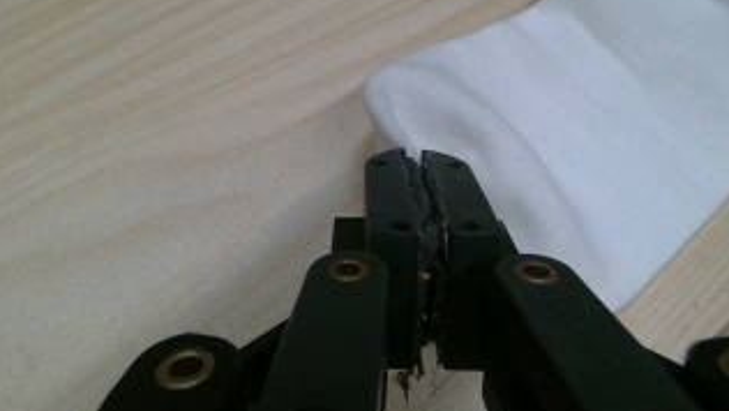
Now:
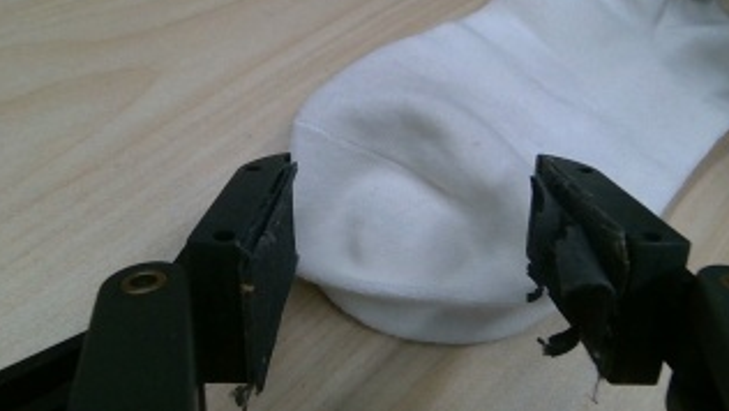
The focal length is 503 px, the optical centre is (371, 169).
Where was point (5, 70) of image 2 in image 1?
[104, 196]
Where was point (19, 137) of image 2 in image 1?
[122, 285]
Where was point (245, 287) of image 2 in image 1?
on the gripper
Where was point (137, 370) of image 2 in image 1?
on the gripper
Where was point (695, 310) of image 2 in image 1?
on the gripper
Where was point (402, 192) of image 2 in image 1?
hidden
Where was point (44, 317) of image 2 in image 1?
out of view
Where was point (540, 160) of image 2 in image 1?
on the gripper
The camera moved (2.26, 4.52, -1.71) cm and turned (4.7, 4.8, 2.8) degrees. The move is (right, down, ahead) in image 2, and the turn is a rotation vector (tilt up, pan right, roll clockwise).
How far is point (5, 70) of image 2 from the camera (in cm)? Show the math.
Same point in image 1: (104, 196)
Lens distortion: small
Without the rotation = (104, 196) rotated by (-4.7, -4.8, -2.8) degrees = (47, 255)
Shift in y = 255 - 70 = 185 px
Pixels from centre = 255 - 169 = 86 px
Depth = (focal length * move down - pixels from centre * move ahead) / shift = (503 * 4.52 - 86 * (-1.71)) / 185 = (2273.56 - (-147.06)) / 185 = 2420.62 / 185 = 13.1 cm
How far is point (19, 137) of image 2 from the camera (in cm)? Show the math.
Same point in image 1: (122, 285)
Lens distortion: small
Without the rotation = (122, 285) rotated by (-4.7, -4.8, -2.8) degrees = (68, 350)
Shift in y = 350 - 137 = 213 px
Pixels from centre = 350 - 169 = 181 px
Depth = (focal length * move down - pixels from centre * move ahead) / shift = (503 * 4.52 - 181 * (-1.71)) / 213 = (2273.56 - (-309.51)) / 213 = 2583.07 / 213 = 12.1 cm
